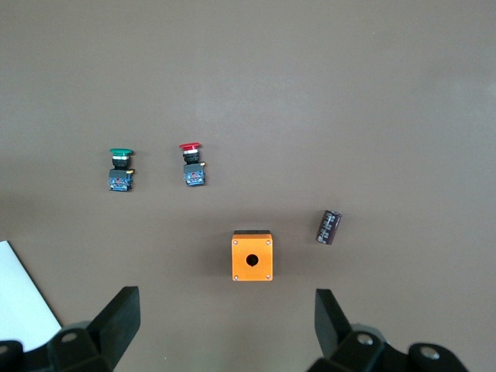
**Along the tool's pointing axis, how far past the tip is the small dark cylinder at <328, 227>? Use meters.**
About 0.396 m.

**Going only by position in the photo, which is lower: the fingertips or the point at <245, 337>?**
The point at <245, 337>.

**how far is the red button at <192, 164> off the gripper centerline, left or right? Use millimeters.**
90 mm left.

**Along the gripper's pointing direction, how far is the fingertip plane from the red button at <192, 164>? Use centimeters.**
About 39.4 cm.

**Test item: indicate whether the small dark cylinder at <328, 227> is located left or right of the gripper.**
Right.

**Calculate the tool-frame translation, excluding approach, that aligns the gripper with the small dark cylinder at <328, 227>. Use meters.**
0.162 m right; 0.063 m down.

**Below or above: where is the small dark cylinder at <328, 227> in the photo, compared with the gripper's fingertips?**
Above.

